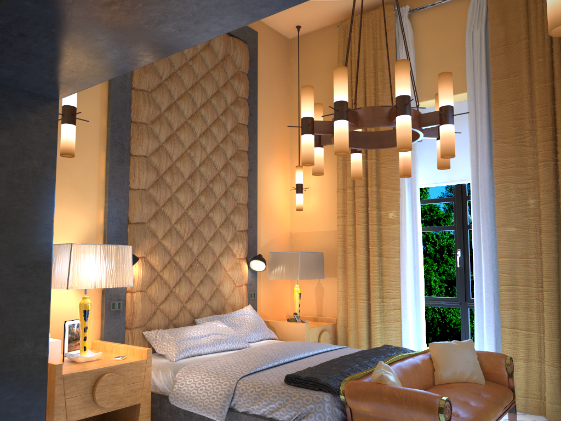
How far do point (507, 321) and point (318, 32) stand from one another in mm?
3956

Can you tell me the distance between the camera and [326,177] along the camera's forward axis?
5783mm

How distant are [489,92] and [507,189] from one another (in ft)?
3.24

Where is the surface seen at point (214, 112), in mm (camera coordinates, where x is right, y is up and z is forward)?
(-673, 1101, 4952)

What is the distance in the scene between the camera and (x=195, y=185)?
4689 mm

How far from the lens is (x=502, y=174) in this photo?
4.44 m

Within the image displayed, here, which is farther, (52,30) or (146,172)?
(146,172)

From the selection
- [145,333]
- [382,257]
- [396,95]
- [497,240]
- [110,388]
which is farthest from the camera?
[382,257]

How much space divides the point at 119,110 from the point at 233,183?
1460 millimetres

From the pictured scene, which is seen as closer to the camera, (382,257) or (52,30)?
(52,30)

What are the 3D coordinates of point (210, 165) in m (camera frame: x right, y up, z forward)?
(-0.70, 0.55, 4.86)

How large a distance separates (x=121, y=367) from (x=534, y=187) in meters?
3.69

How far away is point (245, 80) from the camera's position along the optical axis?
5.37 m

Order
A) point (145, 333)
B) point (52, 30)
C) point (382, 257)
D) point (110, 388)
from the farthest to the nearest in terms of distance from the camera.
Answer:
point (382, 257), point (145, 333), point (110, 388), point (52, 30)

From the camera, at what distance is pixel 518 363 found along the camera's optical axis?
4.27 metres

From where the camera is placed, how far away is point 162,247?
171 inches

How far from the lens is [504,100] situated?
4.49m

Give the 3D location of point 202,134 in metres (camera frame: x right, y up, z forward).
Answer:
(-0.78, 0.86, 4.84)

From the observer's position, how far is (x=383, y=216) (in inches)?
202

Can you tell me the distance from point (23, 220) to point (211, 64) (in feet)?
10.5

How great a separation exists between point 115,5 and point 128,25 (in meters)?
0.13

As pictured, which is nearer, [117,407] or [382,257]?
[117,407]

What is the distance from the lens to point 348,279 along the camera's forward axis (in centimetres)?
526
